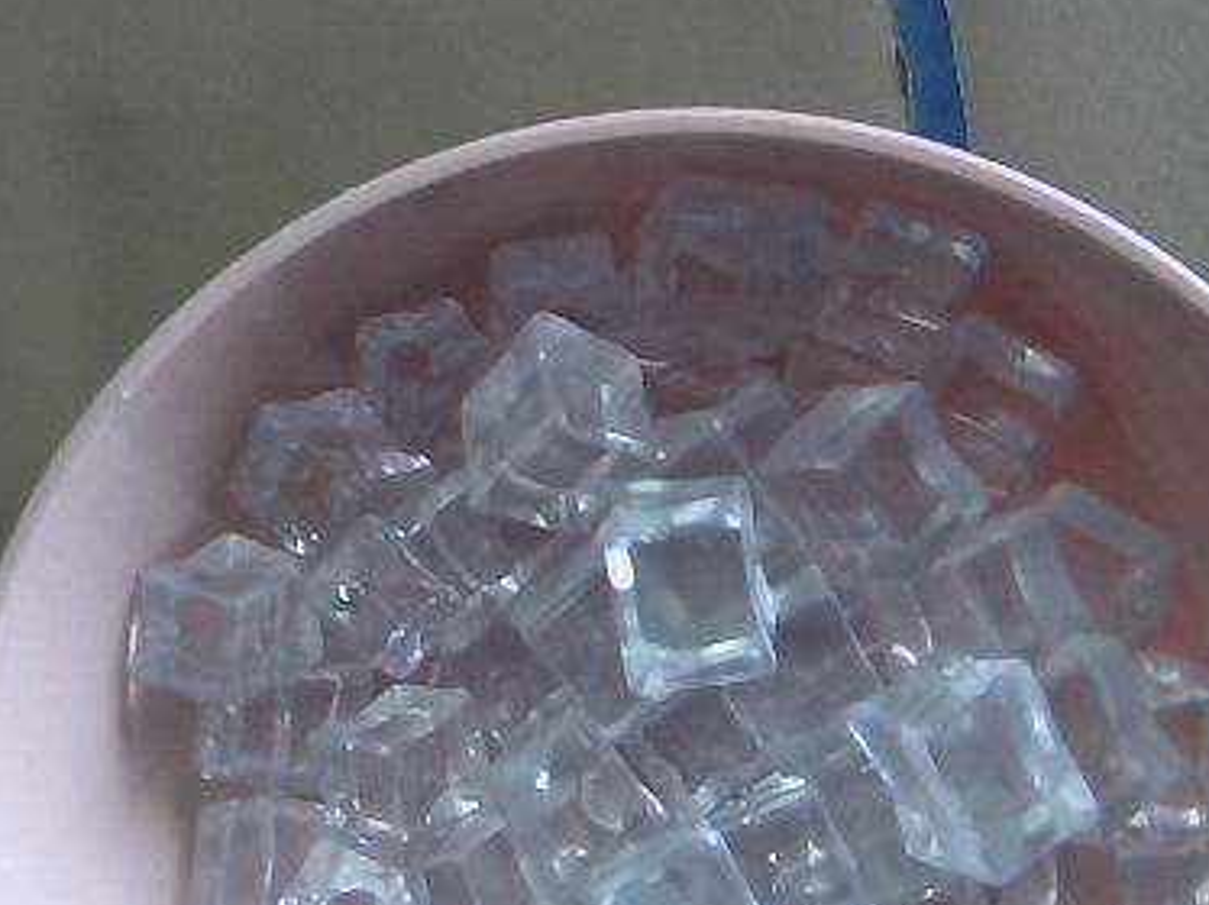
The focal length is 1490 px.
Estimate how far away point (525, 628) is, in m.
0.233
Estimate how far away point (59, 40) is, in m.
0.302
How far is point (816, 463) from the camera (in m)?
0.226
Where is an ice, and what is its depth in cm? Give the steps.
Position in the image: (221, 622)
Opposite edges: (130, 661), (296, 588)
Size in pixels = sqrt((296 - 130)^2 + (661 - 588)^2) = 181 px
Real size ≈ 3.0 cm
Distance = focal length * real size / size in pixels = 1490 * 3.0 / 181 = 24.7 cm
